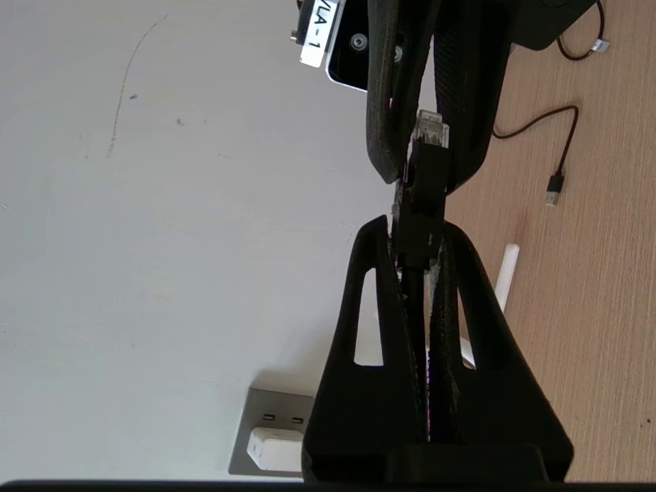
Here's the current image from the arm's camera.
Find the distance between point (208, 77) and the camera. Use a full sentence.

Point (208, 77) appears at a camera distance of 50.1 centimetres.

Estimate the camera's range to point (206, 434). Use a full sentence.

The range from the camera to point (206, 434) is 47.1 centimetres.

Between point (489, 207) and point (643, 33), which is nearer the lens? Use a full sentence.

Looking at point (643, 33) and point (489, 207), the camera sits closer to point (643, 33).

Please tell me the depth of point (547, 87) as seen from the camera. Use a full sentence.

In camera coordinates, point (547, 87) has a depth of 47.0 centimetres.

Depth of point (116, 253) from the viewer? Use a full sentence.

The depth at point (116, 253) is 45.5 centimetres.

Is point (130, 287) nearer than 110 centimetres to the camera or not?

yes

Estimate the true distance between point (489, 207) and point (116, 253). Use a full sentence.

The vector from point (489, 207) to point (116, 253) has a length of 40.1 centimetres.

